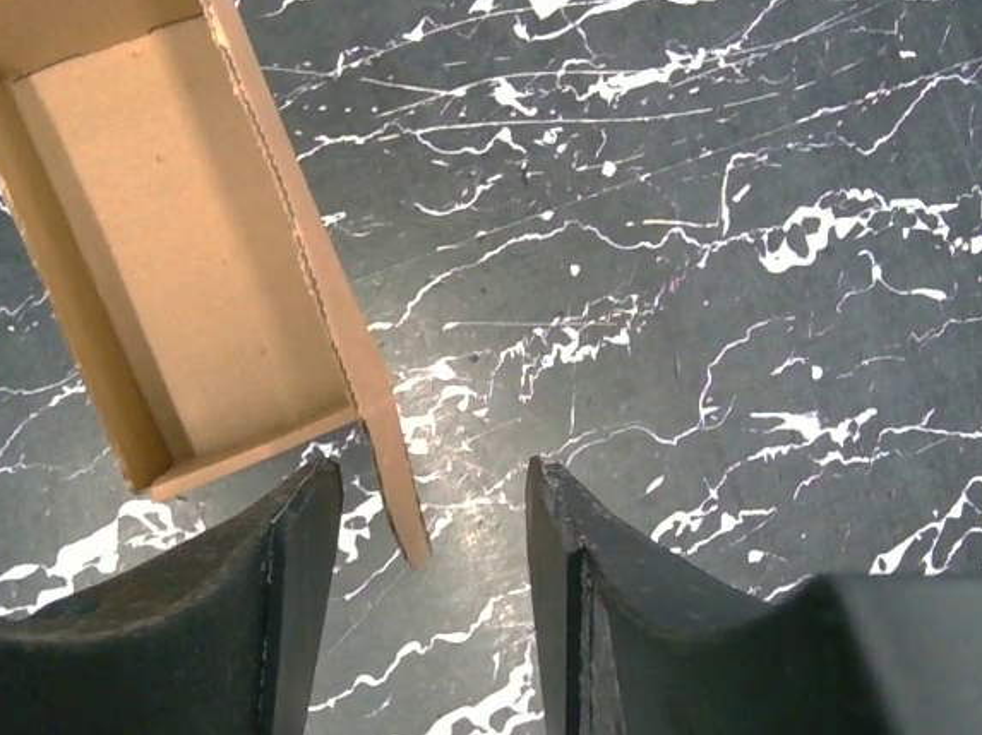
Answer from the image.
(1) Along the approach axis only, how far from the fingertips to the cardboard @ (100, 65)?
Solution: 21 centimetres
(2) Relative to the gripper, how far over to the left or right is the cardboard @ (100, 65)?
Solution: 14 centimetres left
